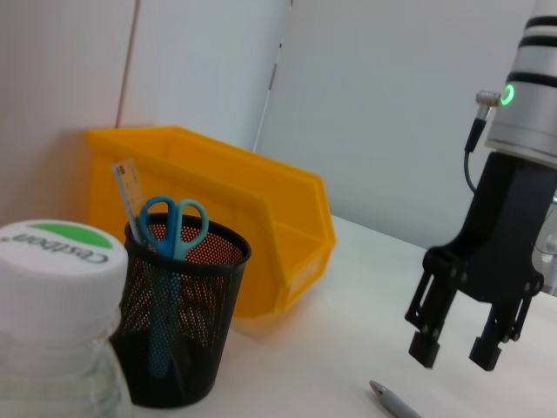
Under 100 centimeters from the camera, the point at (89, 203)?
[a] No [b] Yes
b
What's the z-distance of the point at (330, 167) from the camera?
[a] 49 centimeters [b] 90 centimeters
b
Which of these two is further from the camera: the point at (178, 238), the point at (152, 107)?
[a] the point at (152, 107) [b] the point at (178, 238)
a
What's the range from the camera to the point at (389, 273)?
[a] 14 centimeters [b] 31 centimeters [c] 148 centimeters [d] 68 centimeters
d
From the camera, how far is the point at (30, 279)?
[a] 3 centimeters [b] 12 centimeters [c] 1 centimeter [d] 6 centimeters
b
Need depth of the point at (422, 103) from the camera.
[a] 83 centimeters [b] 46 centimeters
a
